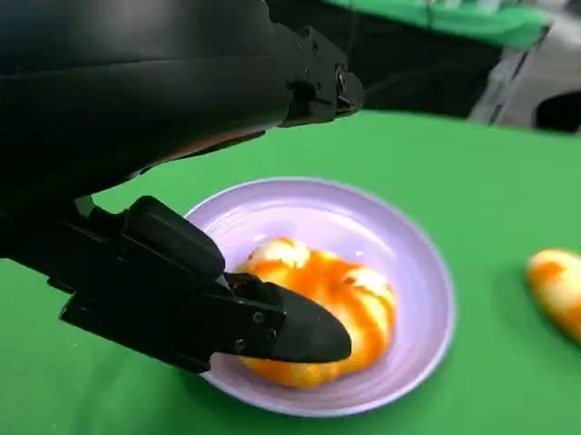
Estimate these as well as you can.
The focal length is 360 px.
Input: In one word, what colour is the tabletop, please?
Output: Green
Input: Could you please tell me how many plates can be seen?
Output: There is one plate.
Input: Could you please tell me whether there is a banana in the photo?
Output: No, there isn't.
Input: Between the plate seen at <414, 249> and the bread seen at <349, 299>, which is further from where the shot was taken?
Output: The plate.
